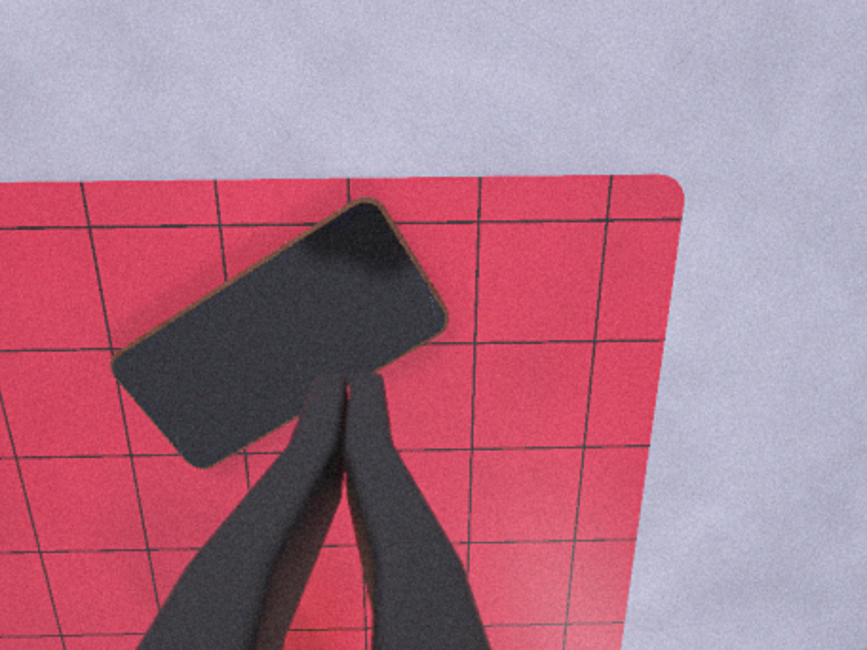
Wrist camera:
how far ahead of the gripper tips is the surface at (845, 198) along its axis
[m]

0.126 m

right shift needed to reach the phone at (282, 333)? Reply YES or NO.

NO

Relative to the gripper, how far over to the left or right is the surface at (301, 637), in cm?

left: 4.3 cm

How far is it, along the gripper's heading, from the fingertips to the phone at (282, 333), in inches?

4.4 in

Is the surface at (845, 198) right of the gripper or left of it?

right

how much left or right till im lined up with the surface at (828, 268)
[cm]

right: 21.7 cm

